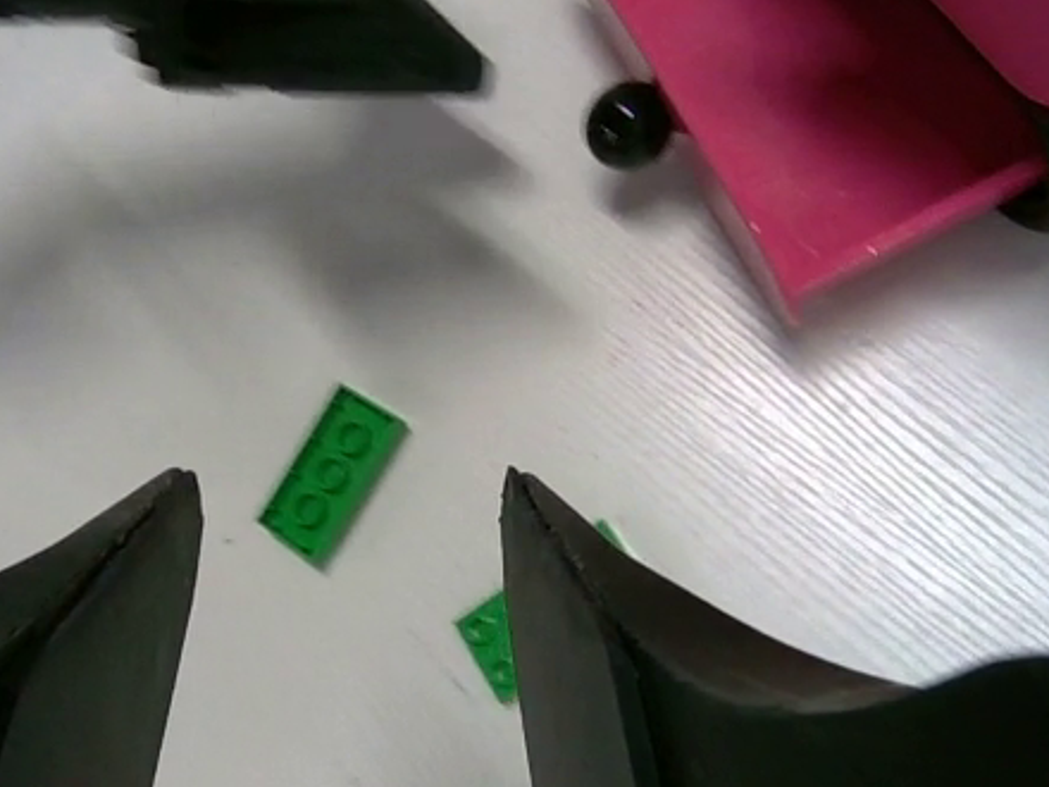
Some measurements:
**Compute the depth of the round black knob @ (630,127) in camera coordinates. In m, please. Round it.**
approximately 0.31 meters

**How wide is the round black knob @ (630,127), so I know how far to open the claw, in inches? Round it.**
approximately 1 inch

